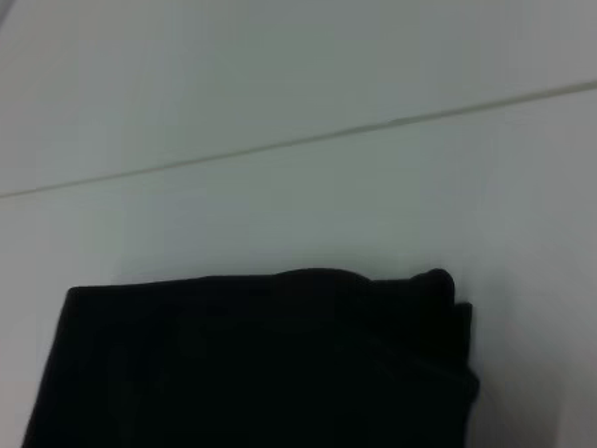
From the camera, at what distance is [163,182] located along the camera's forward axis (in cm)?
53.7

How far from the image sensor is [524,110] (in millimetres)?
381

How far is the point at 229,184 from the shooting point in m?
0.490

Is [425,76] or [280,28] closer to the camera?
[425,76]

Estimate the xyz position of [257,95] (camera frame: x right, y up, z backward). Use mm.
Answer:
(-26, 84, -520)

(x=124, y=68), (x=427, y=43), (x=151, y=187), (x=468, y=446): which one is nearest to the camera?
(x=468, y=446)

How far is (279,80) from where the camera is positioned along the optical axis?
514 mm

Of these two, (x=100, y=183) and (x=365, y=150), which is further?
(x=100, y=183)

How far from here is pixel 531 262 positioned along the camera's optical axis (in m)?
0.338

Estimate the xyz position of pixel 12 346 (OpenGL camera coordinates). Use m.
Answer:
(-0.193, -0.083, -0.544)

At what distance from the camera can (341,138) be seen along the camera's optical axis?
44.9 cm

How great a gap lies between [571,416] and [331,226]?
160 mm

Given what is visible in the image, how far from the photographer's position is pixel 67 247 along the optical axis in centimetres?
56.8

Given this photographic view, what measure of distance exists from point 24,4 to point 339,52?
21.59 inches

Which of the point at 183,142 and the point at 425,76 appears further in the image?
the point at 183,142

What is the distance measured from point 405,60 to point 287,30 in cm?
11.8

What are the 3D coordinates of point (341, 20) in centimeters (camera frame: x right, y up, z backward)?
(2.7, 12.8, -50.6)

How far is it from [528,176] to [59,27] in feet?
1.916

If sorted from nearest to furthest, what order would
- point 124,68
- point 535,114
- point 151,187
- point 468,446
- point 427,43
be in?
point 468,446 < point 535,114 < point 427,43 < point 151,187 < point 124,68

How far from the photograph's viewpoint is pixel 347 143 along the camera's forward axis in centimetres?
44.4

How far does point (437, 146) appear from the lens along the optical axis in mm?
402

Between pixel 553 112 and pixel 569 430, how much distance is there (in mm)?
145

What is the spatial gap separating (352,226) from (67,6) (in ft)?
1.752
